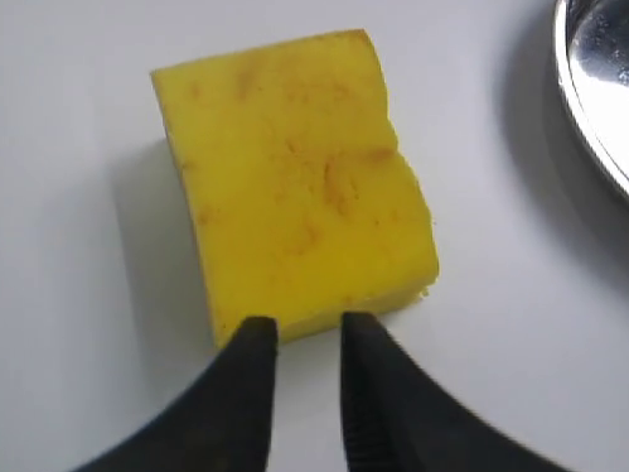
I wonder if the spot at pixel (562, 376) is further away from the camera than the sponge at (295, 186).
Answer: Yep.
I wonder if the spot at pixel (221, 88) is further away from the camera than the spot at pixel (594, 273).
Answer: Nope.
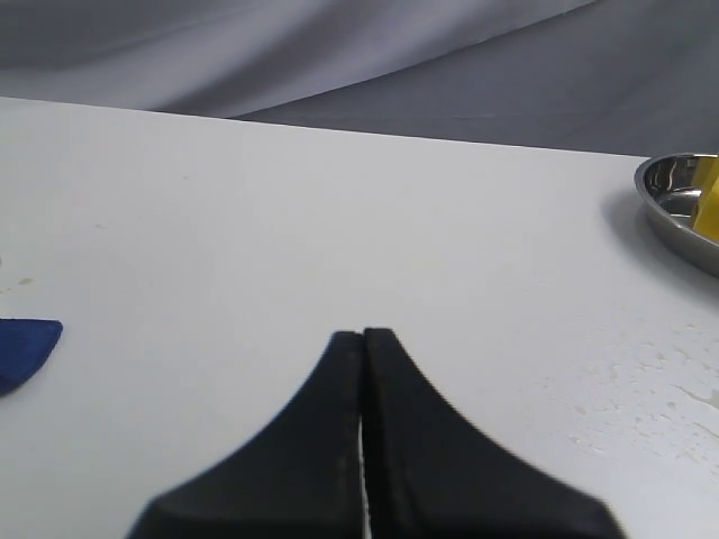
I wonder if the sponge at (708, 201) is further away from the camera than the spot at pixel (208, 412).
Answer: Yep.
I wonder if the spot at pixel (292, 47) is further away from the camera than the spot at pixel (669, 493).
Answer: Yep.
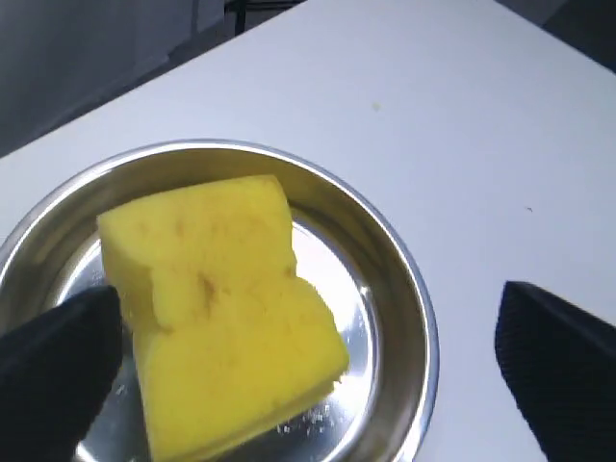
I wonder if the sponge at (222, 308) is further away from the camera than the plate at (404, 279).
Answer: Nope.
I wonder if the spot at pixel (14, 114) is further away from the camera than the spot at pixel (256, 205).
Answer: Yep.
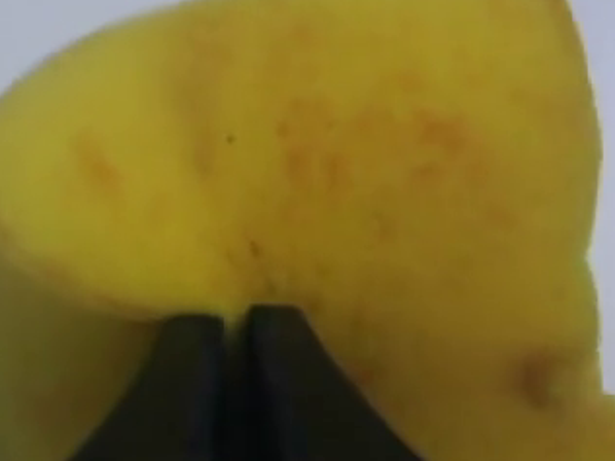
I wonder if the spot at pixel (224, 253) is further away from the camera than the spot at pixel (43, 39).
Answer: Nope.
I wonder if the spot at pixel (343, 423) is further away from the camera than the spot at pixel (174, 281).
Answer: Nope.
